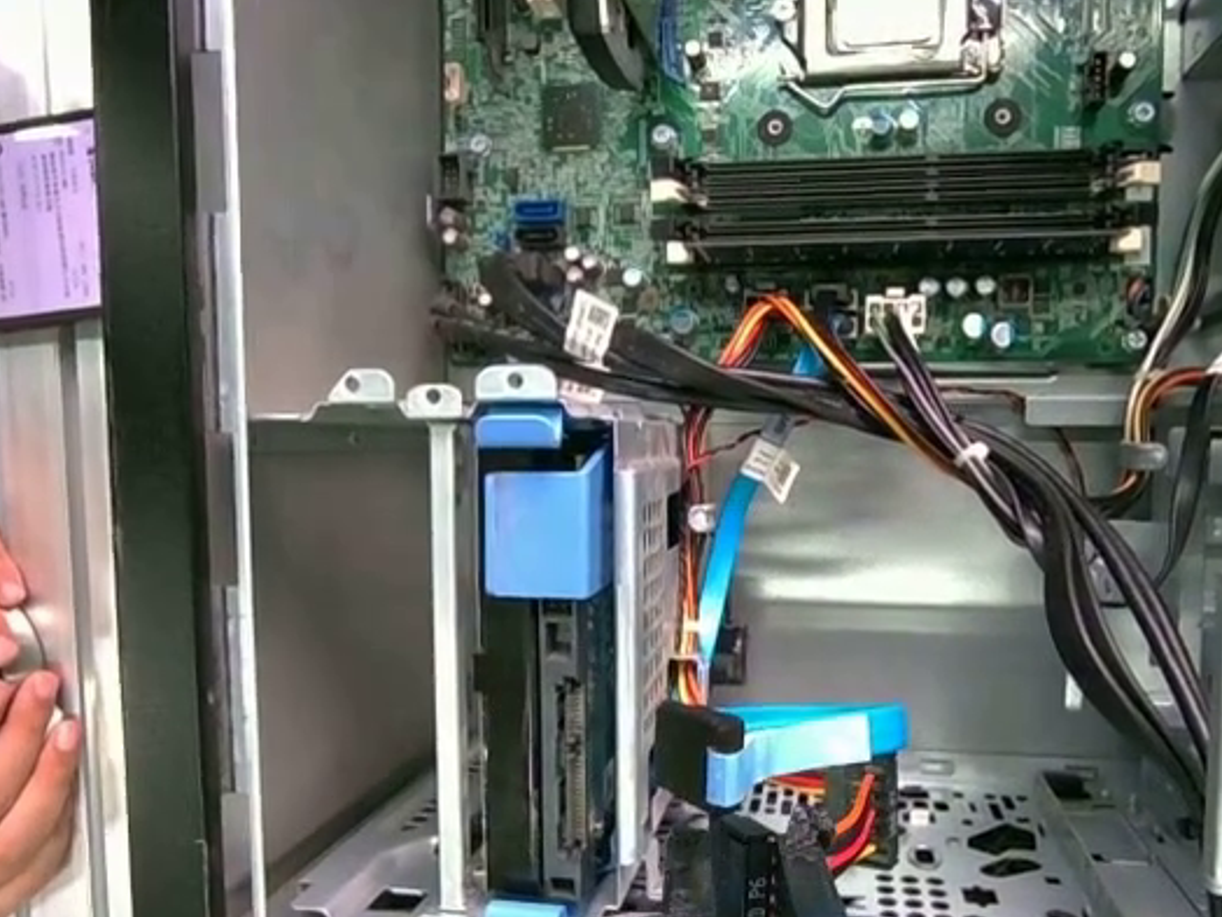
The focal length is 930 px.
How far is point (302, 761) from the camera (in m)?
0.244
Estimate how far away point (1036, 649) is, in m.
0.331
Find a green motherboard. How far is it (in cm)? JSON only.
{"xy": [815, 157], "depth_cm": 31.2}
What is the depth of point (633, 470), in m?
0.208
